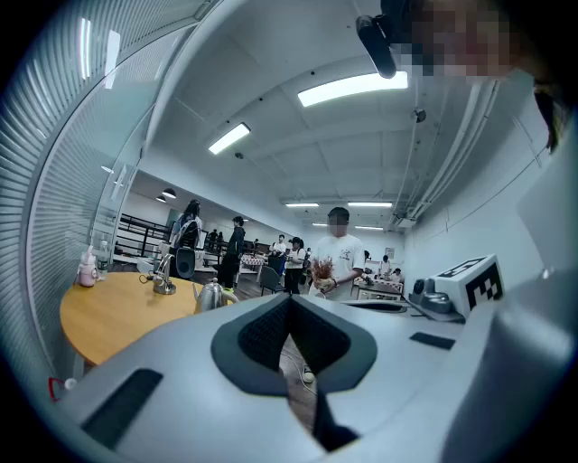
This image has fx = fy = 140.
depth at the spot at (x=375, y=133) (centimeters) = 230
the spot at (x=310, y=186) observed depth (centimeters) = 508
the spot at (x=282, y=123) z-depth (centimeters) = 263
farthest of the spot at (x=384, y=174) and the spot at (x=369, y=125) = spot at (x=384, y=174)
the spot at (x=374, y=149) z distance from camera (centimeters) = 273
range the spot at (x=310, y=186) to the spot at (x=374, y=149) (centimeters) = 268
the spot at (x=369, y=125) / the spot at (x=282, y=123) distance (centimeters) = 188
